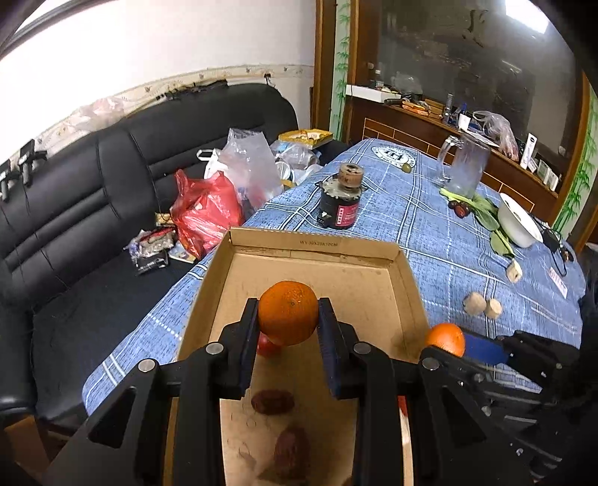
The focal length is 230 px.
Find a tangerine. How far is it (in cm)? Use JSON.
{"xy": [287, 307], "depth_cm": 10.2}
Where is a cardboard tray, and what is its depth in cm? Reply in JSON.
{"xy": [366, 277], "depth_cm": 25.8}
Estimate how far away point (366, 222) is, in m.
0.338
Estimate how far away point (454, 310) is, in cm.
22.4
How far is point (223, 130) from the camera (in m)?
0.942
